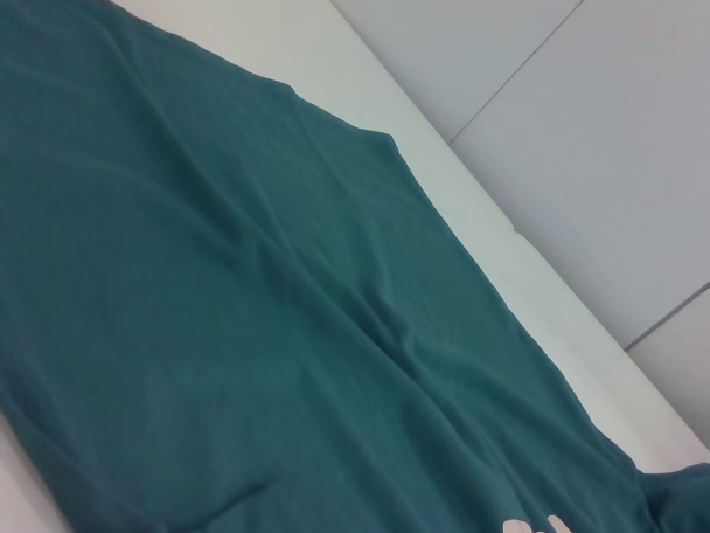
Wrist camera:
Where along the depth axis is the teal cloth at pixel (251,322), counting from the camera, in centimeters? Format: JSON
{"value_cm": 35.8}
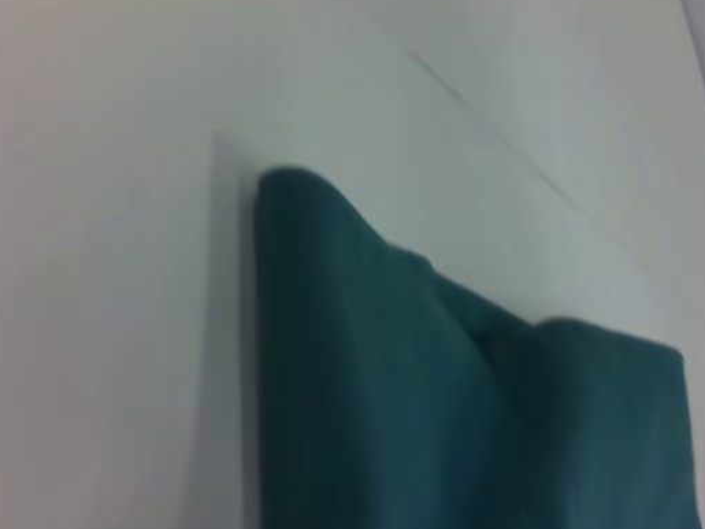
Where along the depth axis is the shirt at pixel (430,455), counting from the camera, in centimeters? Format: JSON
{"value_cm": 24.6}
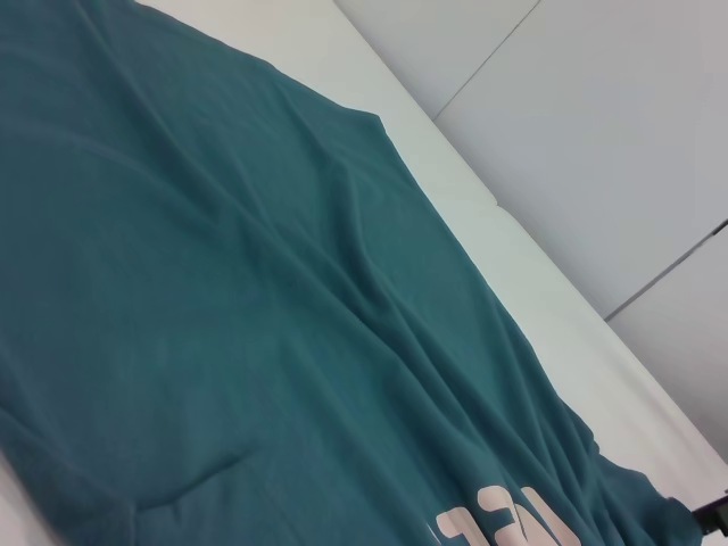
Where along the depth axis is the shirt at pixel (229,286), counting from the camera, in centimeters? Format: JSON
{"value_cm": 35.2}
